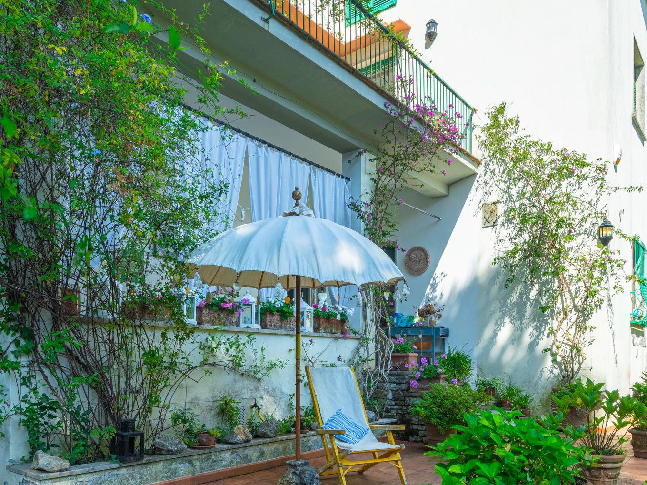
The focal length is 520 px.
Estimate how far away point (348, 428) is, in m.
4.344
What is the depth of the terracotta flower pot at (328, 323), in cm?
646.5
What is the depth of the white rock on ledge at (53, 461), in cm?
350.8
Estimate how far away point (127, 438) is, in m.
3.967
